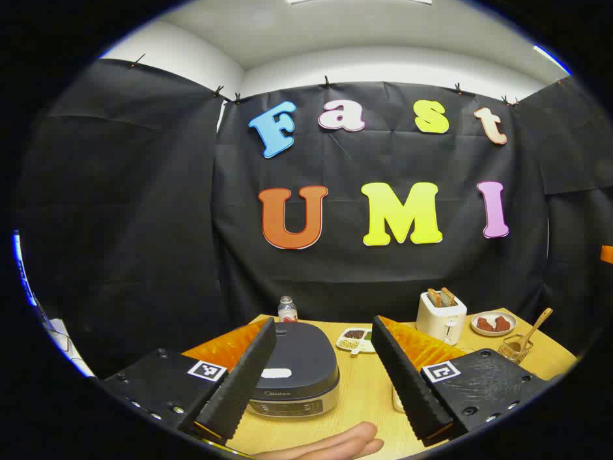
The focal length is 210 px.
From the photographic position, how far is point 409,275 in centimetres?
77.2

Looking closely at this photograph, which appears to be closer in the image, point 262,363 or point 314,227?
point 262,363

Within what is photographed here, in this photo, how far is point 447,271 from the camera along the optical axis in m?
0.726

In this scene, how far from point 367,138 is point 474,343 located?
1.059 metres

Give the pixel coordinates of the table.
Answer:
[366,397]

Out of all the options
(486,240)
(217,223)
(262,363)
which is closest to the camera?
(262,363)

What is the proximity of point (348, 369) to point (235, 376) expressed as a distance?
546 millimetres

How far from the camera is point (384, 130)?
83.5cm

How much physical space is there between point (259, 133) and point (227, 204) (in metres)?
0.445

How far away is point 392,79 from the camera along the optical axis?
0.833 metres

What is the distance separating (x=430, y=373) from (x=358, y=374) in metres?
0.529

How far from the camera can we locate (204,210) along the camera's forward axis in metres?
0.916

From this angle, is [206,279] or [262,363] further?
[206,279]

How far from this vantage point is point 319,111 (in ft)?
2.986

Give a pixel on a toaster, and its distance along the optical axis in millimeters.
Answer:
(441, 316), 454 millimeters

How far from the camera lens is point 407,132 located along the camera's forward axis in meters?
0.805

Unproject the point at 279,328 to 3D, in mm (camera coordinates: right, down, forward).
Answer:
(-67, 249, 419)

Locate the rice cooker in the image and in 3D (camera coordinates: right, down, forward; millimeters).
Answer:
(294, 371), at (-28, 256, 260)

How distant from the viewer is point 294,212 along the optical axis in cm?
90.9

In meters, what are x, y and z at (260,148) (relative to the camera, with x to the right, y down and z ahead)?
(-0.242, -0.465, 0.963)
